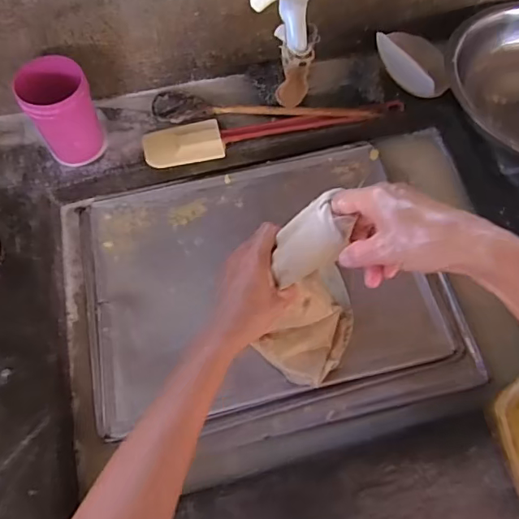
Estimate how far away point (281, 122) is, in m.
0.753
